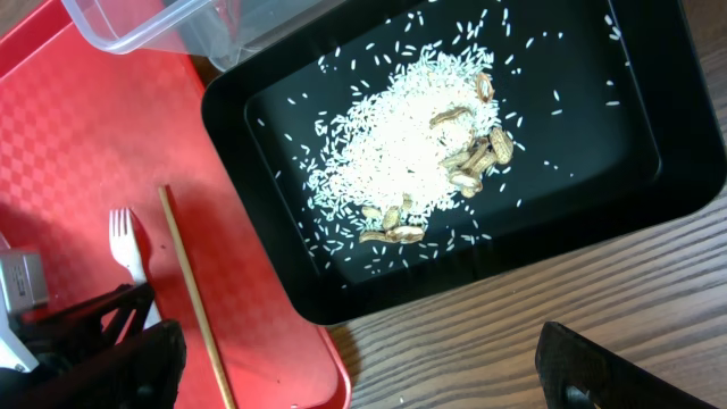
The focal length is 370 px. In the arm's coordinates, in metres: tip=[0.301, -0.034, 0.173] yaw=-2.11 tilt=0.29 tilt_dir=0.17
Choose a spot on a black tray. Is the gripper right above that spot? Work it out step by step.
Black tray: pixel (634, 151)
Where the gripper would land: (408, 201)
Error right in the image ≈ 0.142 m
Error up in the image ≈ 0.039 m
Image right, in the arm's axes = (cos(yaw), sin(yaw)) = (cos(-2.11), sin(-2.11)) = (-0.513, -0.858)
Image up, in the arm's axes = (-sin(yaw), cos(yaw)) = (0.858, -0.513)
Move = error right × image right + error up × image up = 0.142 × (-0.513, -0.858) + 0.039 × (0.858, -0.513) = (-0.039, -0.142) m
Goal = tip + move = (0.301, -0.034) + (-0.039, -0.142) = (0.262, -0.176) m
Distance to move = √((-0.039)² + (-0.142)²) = 0.147 m
Lined up (within 0.02 m)? 0.147 ≥ 0.02, so no
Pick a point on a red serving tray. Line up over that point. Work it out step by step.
Red serving tray: pixel (105, 140)
Where the gripper would land: (408, 201)
Error right in the image ≈ -0.260 m
Error up in the image ≈ 0.040 m
Image right, in the arm's axes = (cos(yaw), sin(yaw)) = (cos(-2.11), sin(-2.11)) = (-0.513, -0.858)
Image up, in the arm's axes = (-sin(yaw), cos(yaw)) = (0.858, -0.513)
Move = error right × image right + error up × image up = -0.260 × (-0.513, -0.858) + 0.040 × (0.858, -0.513) = (0.168, 0.203) m
Goal = tip + move = (0.301, -0.034) + (0.168, 0.203) = (0.469, 0.169) m
Distance to move = √(0.168² + 0.203²) = 0.264 m
Already lined up (within 0.02 m)? 0.264 ≥ 0.02, so no
